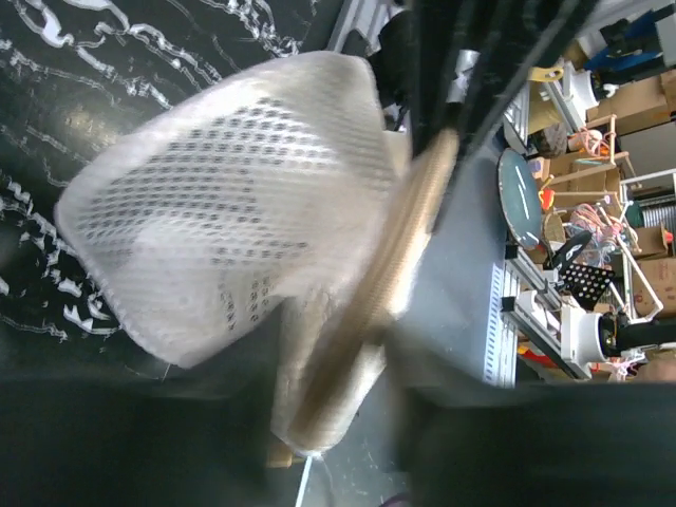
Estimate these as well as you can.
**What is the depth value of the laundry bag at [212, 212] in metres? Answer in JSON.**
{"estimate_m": 0.151}

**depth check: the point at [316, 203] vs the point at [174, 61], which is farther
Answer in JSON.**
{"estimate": "point at [174, 61]"}

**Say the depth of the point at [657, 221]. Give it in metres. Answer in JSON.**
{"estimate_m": 3.282}

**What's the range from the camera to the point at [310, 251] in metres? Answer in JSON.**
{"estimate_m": 0.150}

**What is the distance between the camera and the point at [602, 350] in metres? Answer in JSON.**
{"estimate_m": 0.867}

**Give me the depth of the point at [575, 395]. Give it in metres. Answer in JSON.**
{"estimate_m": 0.034}

